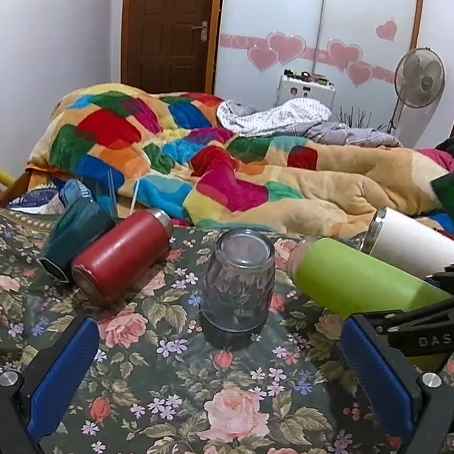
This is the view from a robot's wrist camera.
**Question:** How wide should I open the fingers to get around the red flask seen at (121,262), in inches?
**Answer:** Side to side, the width of the red flask seen at (121,262) is about 2.5 inches.

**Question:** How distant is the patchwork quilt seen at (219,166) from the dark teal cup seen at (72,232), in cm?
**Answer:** In the real scene, the dark teal cup seen at (72,232) and the patchwork quilt seen at (219,166) are separated by 42.7 centimeters, point to point.

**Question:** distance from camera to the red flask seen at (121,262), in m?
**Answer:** The distance between the lens and the red flask seen at (121,262) is 0.287 meters.

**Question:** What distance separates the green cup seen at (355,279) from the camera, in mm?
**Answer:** The z-distance from the camera to the green cup seen at (355,279) is 231 millimeters.

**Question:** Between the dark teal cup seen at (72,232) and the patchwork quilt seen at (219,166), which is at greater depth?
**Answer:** Ranking the dark teal cup seen at (72,232) and the patchwork quilt seen at (219,166) by depth, the farther comes out as the patchwork quilt.

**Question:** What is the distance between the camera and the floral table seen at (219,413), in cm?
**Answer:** In camera coordinates, the floral table seen at (219,413) has a depth of 21.8 centimeters.

